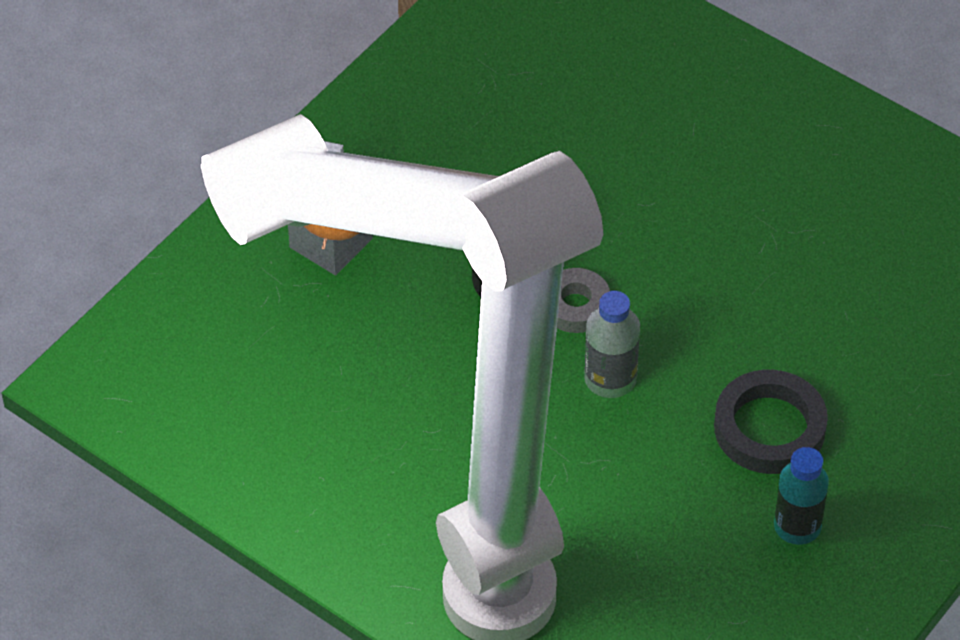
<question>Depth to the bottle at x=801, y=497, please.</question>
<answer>~9.5 feet.</answer>
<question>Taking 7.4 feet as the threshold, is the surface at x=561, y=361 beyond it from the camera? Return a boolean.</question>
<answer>True</answer>
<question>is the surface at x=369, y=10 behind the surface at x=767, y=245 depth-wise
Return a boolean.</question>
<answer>True</answer>
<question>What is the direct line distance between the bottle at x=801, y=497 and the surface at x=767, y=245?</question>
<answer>~1.3 feet.</answer>
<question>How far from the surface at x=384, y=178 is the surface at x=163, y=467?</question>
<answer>~2.1 feet.</answer>
